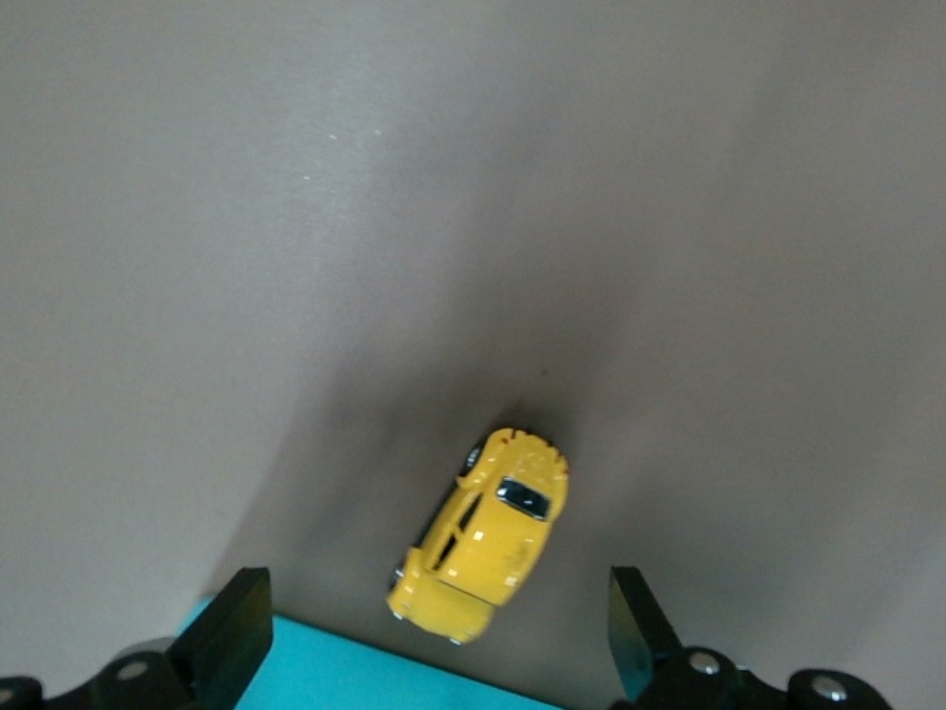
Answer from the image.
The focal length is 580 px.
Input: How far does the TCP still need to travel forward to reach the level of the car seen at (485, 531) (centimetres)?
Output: 6.4
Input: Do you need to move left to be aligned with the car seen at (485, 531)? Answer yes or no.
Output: No
